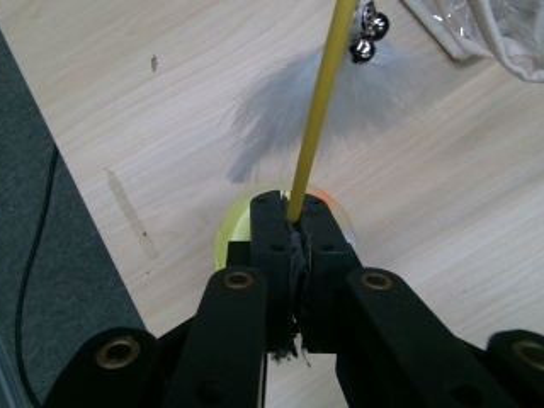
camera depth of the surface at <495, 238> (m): 0.298
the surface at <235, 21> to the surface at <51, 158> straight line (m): 0.877
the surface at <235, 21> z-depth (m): 0.329
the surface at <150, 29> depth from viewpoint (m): 0.331
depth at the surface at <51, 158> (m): 0.988
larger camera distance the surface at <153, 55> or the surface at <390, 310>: surface at <153, 55>
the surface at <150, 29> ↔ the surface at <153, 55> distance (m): 0.026
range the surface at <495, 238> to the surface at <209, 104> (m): 0.258
